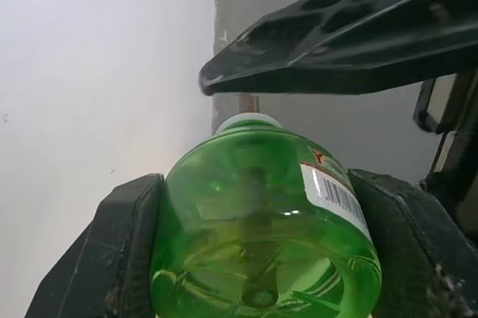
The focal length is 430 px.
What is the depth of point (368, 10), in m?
0.08
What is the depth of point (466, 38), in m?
0.08
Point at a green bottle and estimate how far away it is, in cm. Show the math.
Position in the image: (265, 248)
Endpoints: (155, 236), (371, 236)
Span in pixels = 371 - 155 = 216 px
True span: about 3.9 cm
Distance = focal length * true span / span in pixels = 430 * 3.9 / 216 = 7.8 cm
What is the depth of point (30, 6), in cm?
25.6
